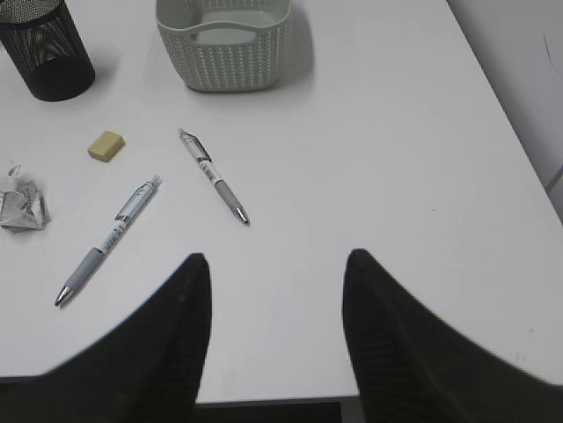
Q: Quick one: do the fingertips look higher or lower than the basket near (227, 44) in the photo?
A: lower
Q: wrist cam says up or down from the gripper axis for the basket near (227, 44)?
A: up
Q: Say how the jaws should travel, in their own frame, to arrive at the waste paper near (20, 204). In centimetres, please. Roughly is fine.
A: left: 23, down: 10, forward: 27
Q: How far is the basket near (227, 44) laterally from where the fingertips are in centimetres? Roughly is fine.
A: left: 5
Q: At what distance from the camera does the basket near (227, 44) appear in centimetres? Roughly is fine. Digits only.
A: 45
